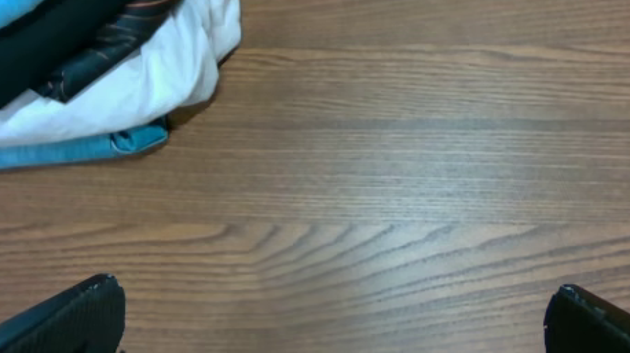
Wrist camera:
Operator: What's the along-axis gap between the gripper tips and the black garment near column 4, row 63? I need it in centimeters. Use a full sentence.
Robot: Ignoring sideways offset, the black garment near column 4, row 63 is ahead of the fingertips along the gripper's axis by 20.9 centimeters.
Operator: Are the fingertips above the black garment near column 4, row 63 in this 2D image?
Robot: No.
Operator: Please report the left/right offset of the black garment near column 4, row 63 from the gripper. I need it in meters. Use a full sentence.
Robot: The horizontal offset in the image from the tool tip to the black garment near column 4, row 63 is 0.216 meters left.
